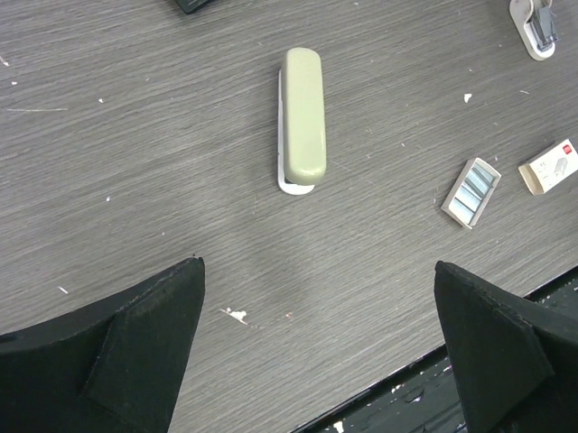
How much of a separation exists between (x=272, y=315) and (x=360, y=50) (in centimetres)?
23.5

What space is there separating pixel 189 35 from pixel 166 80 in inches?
1.61

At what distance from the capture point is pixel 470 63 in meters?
0.35

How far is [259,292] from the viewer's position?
30.4 cm

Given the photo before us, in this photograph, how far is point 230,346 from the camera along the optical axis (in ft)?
0.98

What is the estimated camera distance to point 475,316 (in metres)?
0.10

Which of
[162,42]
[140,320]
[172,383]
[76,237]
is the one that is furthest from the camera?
[162,42]

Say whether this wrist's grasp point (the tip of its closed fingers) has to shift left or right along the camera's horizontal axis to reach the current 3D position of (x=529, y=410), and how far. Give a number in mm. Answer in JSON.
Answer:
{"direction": "right", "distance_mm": 38}

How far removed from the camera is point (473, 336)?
105 mm

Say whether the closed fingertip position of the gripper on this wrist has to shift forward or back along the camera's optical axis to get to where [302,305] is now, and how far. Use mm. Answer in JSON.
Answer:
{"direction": "forward", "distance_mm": 160}

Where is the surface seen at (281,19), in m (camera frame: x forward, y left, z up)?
(0.324, 0.006, 0.163)

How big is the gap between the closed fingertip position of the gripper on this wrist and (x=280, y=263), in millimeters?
162

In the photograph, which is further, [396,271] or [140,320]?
[396,271]

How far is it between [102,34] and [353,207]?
0.757 feet

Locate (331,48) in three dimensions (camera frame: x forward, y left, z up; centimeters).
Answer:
(33.0, -3.7, 14.3)

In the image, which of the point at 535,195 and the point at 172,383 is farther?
the point at 535,195

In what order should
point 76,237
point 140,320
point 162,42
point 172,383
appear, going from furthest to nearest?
point 162,42, point 76,237, point 172,383, point 140,320

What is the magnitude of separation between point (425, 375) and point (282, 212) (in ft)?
0.60

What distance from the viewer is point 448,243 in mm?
333

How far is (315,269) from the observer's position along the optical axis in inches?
12.30

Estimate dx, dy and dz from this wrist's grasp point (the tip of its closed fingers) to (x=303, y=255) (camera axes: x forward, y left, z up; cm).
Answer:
(16.3, -0.1, -1.3)

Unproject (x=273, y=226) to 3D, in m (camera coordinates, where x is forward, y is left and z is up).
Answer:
(0.310, 0.012, -0.008)

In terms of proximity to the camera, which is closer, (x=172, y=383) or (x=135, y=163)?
(x=172, y=383)

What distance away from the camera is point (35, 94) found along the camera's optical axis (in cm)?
29.1

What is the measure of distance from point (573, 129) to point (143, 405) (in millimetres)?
437

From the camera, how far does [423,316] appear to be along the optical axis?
32.4 centimetres
